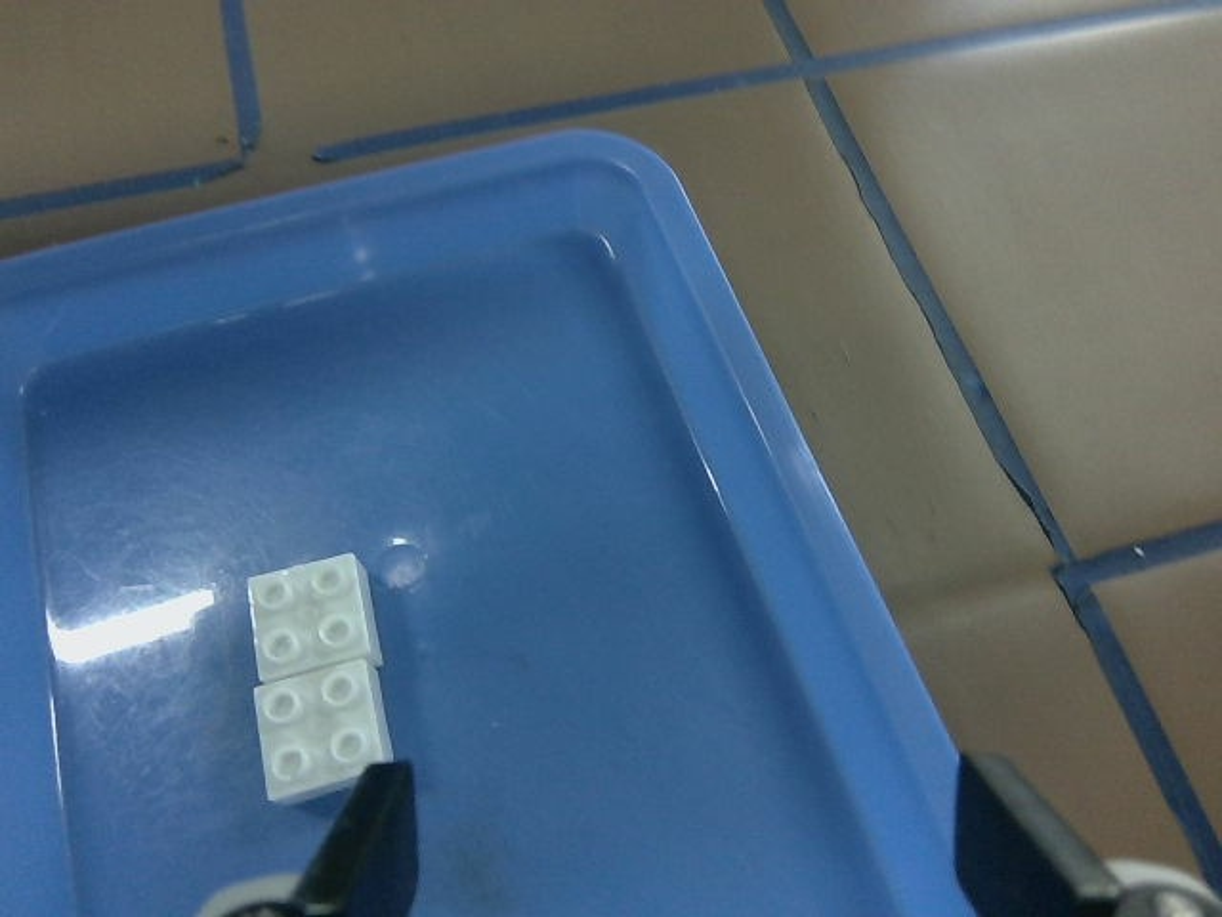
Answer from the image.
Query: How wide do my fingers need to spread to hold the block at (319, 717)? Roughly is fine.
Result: 34mm.
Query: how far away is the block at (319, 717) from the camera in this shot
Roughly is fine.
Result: 248mm.
